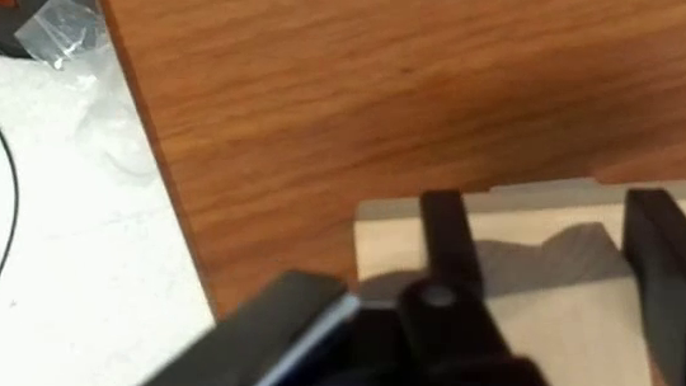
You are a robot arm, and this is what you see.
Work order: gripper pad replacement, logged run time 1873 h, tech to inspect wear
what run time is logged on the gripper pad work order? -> 1873 h
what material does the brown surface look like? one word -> Wood
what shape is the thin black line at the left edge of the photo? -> A thin curve
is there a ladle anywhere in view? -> No, there's no ladle in view.
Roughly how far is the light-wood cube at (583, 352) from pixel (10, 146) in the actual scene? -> about 102.1 centimeters
